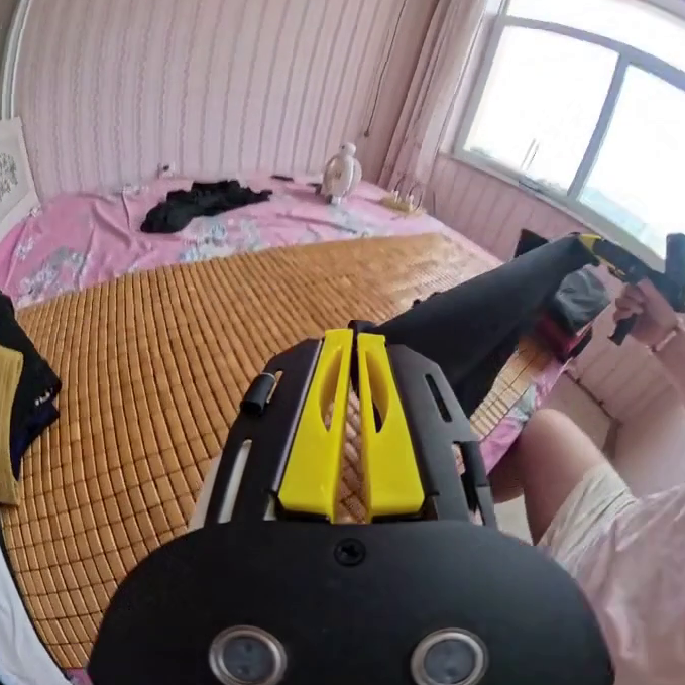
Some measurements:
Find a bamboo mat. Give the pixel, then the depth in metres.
(176, 360), 0.66 metres

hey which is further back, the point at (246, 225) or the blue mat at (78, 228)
Not visible.

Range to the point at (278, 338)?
Approximately 0.79 metres.

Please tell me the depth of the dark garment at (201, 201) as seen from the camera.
Approximately 1.28 metres.

